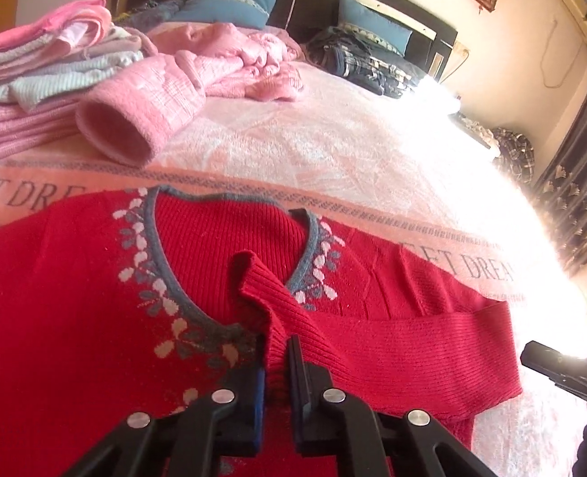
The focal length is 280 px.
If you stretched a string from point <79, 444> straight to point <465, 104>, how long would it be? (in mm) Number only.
2274

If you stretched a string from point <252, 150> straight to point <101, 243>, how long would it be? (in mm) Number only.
226

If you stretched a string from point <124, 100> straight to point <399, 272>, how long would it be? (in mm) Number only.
333

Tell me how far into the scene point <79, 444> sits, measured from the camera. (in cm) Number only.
8.9

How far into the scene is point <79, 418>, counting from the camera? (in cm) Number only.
10.1

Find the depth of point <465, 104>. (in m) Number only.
1.528

